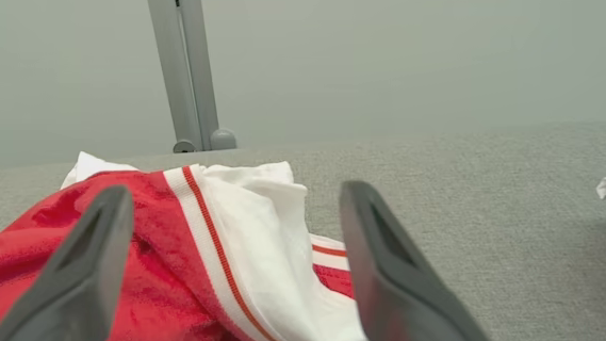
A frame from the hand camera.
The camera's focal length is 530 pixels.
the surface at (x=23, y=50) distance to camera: 710 mm.
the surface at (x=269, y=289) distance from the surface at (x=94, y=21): 614 mm.
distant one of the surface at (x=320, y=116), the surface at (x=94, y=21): The surface at (x=320, y=116).
